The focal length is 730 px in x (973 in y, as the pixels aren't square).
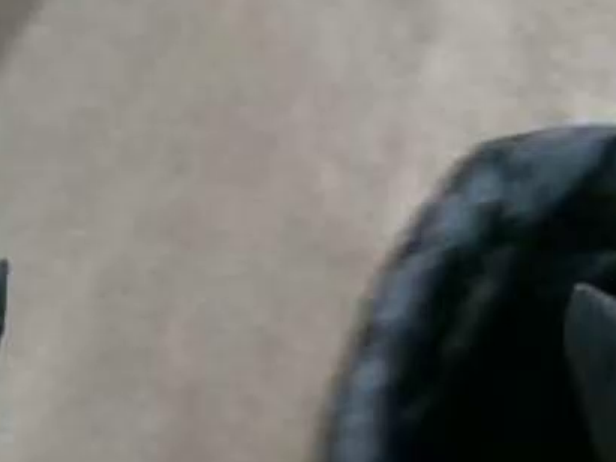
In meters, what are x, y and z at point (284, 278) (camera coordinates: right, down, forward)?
(-0.018, 0.026, 0.525)

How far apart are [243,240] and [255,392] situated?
0.300ft

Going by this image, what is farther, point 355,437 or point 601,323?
point 355,437

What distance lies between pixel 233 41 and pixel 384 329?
18.15 inches

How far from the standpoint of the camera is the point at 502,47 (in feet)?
2.231

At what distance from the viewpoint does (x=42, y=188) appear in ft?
1.697

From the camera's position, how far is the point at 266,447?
465 millimetres

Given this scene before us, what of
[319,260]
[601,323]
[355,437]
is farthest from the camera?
[319,260]

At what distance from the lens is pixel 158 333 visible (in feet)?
1.586

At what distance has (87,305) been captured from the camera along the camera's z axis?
48.2 centimetres

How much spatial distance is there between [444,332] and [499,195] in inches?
1.38

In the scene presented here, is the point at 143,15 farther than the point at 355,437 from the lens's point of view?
Yes

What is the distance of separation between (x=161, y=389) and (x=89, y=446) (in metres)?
0.054

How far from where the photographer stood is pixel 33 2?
60.0cm

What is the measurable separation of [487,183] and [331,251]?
31.7 cm

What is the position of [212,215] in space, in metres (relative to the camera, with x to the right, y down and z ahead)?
(-0.071, -0.008, 0.536)

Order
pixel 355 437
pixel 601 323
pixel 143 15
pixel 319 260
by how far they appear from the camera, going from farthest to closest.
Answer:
pixel 143 15
pixel 319 260
pixel 355 437
pixel 601 323

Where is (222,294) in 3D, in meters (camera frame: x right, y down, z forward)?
(-0.060, 0.034, 0.508)

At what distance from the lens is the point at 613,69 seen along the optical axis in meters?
0.694

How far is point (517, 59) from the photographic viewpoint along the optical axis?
0.677 meters

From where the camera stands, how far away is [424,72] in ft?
2.123

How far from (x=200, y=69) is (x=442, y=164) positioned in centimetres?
20.3
